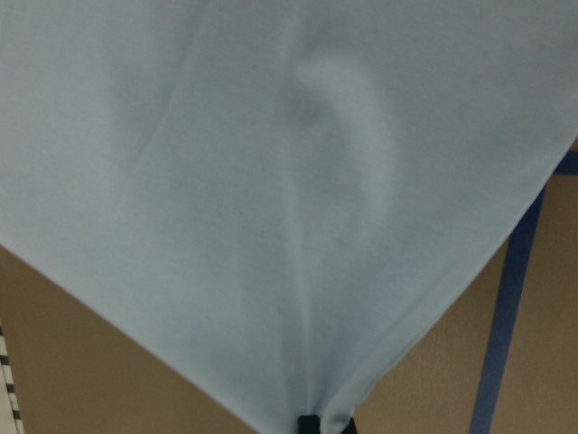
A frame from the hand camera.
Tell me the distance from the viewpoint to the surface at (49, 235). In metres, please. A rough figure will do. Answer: about 0.21 m
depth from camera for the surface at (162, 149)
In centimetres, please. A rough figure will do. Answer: about 19 cm
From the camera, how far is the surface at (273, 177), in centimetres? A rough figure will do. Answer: about 19 cm
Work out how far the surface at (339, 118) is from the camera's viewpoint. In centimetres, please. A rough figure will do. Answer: about 18 cm
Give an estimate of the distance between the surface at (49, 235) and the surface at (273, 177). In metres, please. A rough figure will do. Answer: about 0.12 m
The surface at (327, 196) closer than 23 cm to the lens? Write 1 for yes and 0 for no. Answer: 1
